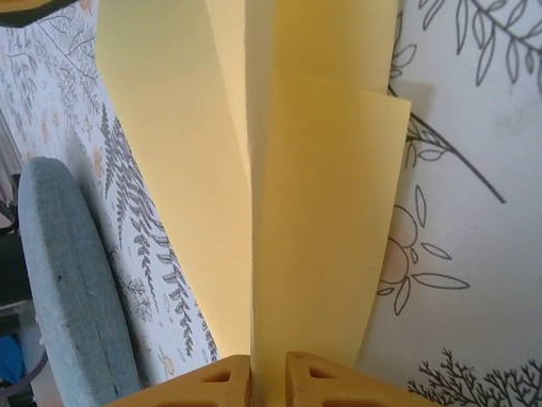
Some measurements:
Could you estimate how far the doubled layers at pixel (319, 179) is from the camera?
about 0.079 m
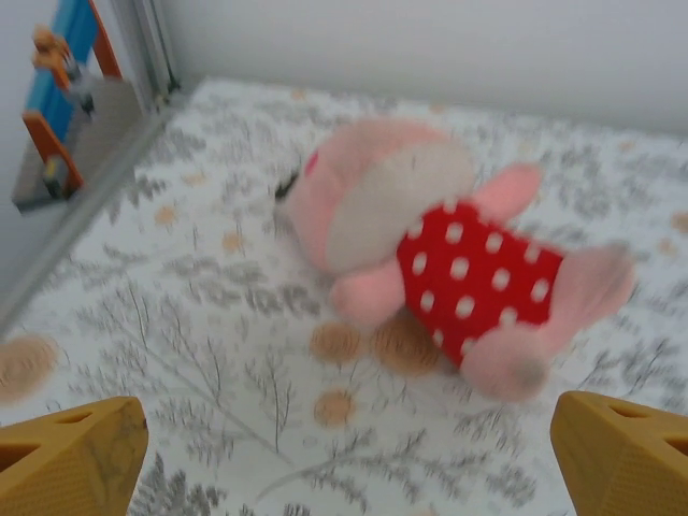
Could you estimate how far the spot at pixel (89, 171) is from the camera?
about 0.402 m
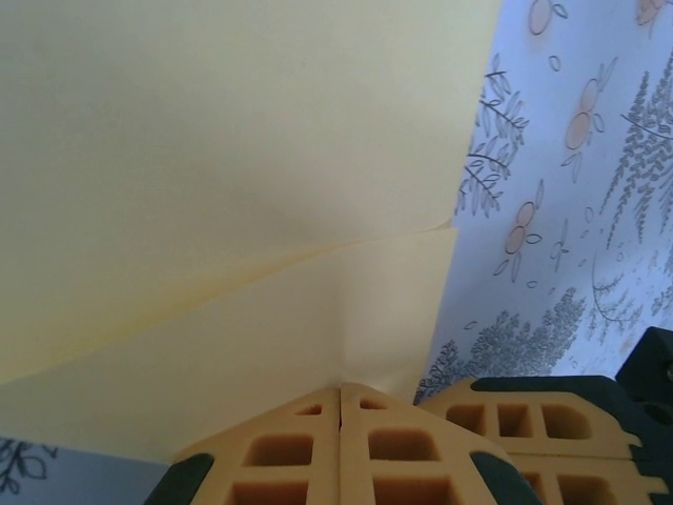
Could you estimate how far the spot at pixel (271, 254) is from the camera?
about 0.070 m
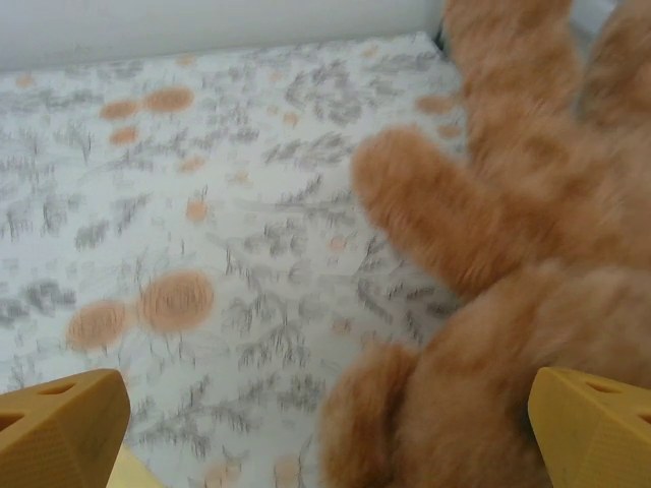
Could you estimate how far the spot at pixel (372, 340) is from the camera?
about 0.204 m
